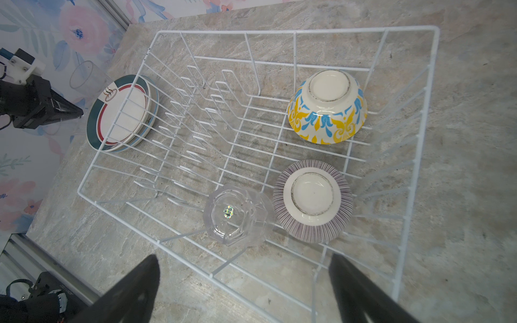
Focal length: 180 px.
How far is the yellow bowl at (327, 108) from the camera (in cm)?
25.6
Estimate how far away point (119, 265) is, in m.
0.38
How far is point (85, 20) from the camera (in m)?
0.59
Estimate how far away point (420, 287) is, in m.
0.23
